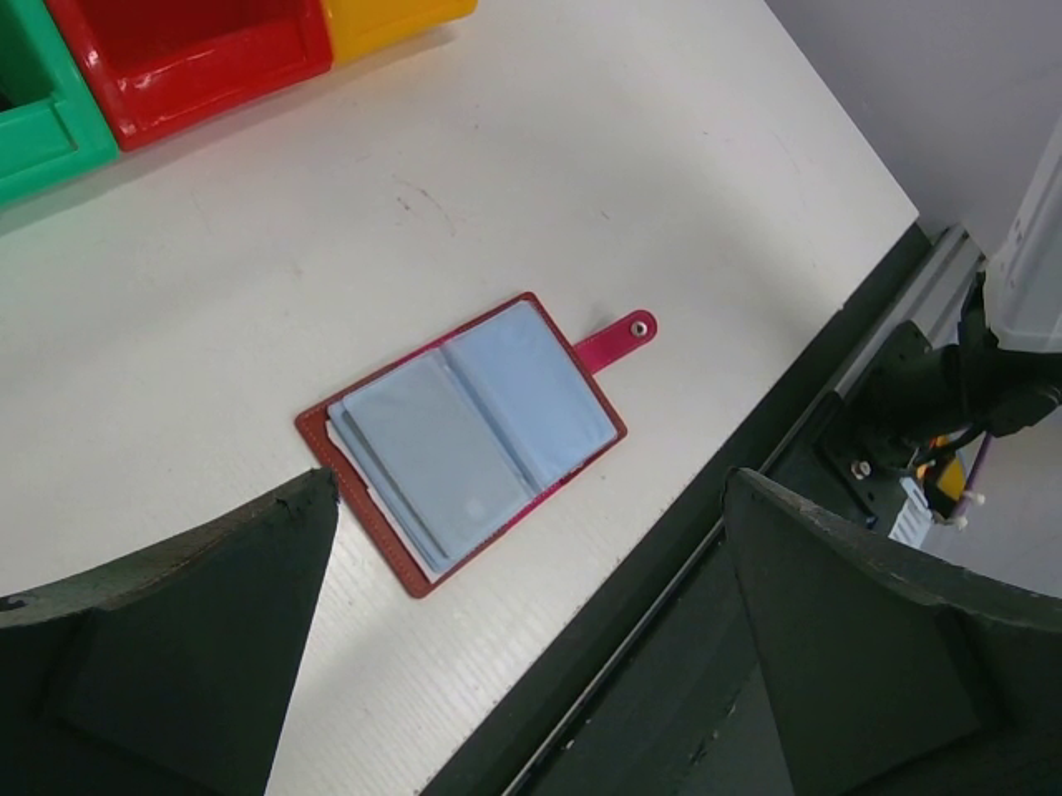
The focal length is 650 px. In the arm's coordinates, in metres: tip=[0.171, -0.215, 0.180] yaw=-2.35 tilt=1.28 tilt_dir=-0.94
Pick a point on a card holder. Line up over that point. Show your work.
Card holder: at (443, 446)
Where the gripper would land: (352, 565)
Error right in the image ≈ 0.038 m
Error up in the image ≈ 0.060 m
Image right, in the arm's axes = (cos(yaw), sin(yaw)) = (cos(-2.35), sin(-2.35)) = (-0.703, -0.711)
Image up, in the arm's axes = (-sin(yaw), cos(yaw)) = (0.711, -0.703)
Move = error right × image right + error up × image up = 0.038 × (-0.703, -0.711) + 0.060 × (0.711, -0.703) = (0.016, -0.069) m
Goal = tip + move = (0.171, -0.215) + (0.016, -0.069) = (0.187, -0.284) m
Distance to move = √(0.016² + (-0.069)²) = 0.071 m
Lined up already (within 0.02 m)? 0.071 ≥ 0.02, so no
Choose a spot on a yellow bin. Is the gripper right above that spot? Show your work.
Yellow bin: at (362, 25)
Where the gripper would land: (352, 565)
Error right in the image ≈ -0.032 m
Error up in the image ≈ 0.272 m
Image right, in the arm's axes = (cos(yaw), sin(yaw)) = (cos(-2.35), sin(-2.35)) = (-0.703, -0.711)
Image up, in the arm's axes = (-sin(yaw), cos(yaw)) = (0.711, -0.703)
Move = error right × image right + error up × image up = -0.032 × (-0.703, -0.711) + 0.272 × (0.711, -0.703) = (0.216, -0.168) m
Goal = tip + move = (0.171, -0.215) + (0.216, -0.168) = (0.387, -0.383) m
Distance to move = √(0.216² + (-0.168)²) = 0.274 m
Lined up (within 0.02 m)? 0.274 ≥ 0.02, so no
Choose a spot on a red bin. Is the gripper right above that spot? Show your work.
Red bin: at (168, 65)
Where the gripper would land: (352, 565)
Error right in the image ≈ -0.110 m
Error up in the image ≈ 0.200 m
Image right, in the arm's axes = (cos(yaw), sin(yaw)) = (cos(-2.35), sin(-2.35)) = (-0.703, -0.711)
Image up, in the arm's axes = (-sin(yaw), cos(yaw)) = (0.711, -0.703)
Move = error right × image right + error up × image up = -0.110 × (-0.703, -0.711) + 0.200 × (0.711, -0.703) = (0.220, -0.062) m
Goal = tip + move = (0.171, -0.215) + (0.220, -0.062) = (0.391, -0.277) m
Distance to move = √(0.220² + (-0.062)²) = 0.229 m
Lined up (within 0.02 m)? 0.229 ≥ 0.02, so no
